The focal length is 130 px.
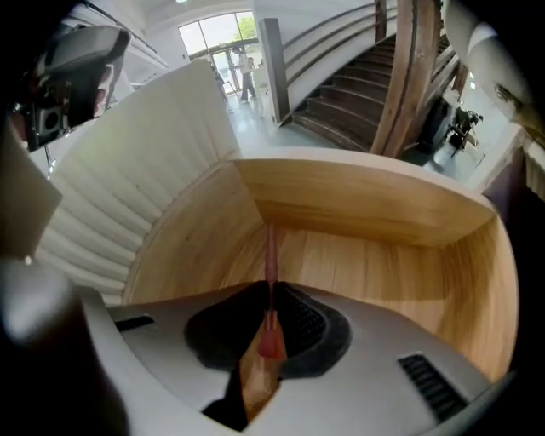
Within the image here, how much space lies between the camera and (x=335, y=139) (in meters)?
1.107

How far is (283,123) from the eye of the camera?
1.585 meters

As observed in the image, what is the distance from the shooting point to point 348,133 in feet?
3.346

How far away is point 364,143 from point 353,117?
31.6 centimetres

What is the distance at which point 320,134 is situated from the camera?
1264 mm

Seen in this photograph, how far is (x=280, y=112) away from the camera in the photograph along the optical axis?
1445mm

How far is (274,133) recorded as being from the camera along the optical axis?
154.7 centimetres

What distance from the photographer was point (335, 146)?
3.747ft

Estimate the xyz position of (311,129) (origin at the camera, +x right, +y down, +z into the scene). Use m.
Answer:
(0.457, -1.093, 1.355)

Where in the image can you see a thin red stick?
(271, 255)

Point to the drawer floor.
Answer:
(367, 273)

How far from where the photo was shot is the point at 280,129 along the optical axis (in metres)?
1.580

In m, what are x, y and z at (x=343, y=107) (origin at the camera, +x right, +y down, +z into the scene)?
(0.757, -1.211, 1.031)
